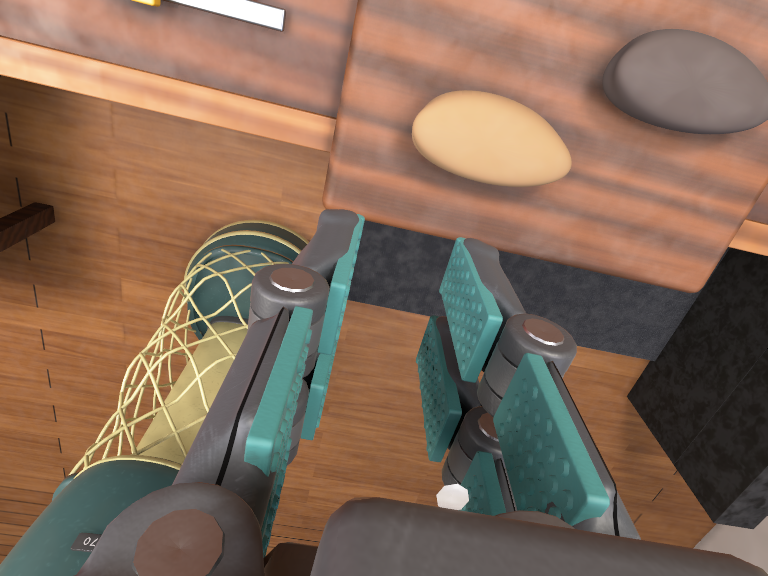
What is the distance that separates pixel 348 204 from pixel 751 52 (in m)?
0.457

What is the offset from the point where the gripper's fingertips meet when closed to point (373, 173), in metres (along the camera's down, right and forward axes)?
(-0.144, -0.015, 0.384)

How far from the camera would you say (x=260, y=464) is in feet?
0.197

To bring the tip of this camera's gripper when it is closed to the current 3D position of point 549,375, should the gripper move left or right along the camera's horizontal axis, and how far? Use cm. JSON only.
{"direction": "right", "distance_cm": 2.9}

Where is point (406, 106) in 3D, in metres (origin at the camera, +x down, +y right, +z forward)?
(-0.198, 0.025, 0.488)

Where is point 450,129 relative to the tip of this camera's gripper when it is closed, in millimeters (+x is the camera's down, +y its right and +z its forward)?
(-171, 65, 317)

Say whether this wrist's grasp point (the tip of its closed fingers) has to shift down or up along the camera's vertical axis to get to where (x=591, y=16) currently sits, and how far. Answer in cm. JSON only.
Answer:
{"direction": "up", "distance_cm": 28.5}

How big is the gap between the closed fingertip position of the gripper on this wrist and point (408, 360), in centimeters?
204.4

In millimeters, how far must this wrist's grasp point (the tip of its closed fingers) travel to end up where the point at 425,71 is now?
415

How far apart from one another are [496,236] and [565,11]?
0.243 m

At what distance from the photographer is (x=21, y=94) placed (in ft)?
5.167

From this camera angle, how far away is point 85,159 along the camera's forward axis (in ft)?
5.526

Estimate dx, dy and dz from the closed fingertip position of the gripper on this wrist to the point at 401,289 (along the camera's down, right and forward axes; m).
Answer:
(-0.004, 0.073, 1.792)

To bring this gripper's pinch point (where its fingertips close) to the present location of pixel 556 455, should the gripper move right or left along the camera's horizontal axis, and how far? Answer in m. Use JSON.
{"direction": "right", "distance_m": 0.025}

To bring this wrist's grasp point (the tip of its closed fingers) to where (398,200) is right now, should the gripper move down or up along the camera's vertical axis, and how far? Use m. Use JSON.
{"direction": "up", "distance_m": 0.115}

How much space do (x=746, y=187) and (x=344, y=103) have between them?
0.484 m

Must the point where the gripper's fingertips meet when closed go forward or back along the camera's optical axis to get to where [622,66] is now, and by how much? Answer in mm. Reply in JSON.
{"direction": "forward", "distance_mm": 298}

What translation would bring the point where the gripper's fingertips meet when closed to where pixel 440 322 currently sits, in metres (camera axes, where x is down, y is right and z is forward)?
(0.001, 0.016, 0.014)

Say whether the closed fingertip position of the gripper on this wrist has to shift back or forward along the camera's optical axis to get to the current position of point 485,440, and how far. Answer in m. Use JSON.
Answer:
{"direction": "back", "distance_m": 0.028}

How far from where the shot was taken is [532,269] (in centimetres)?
188.3
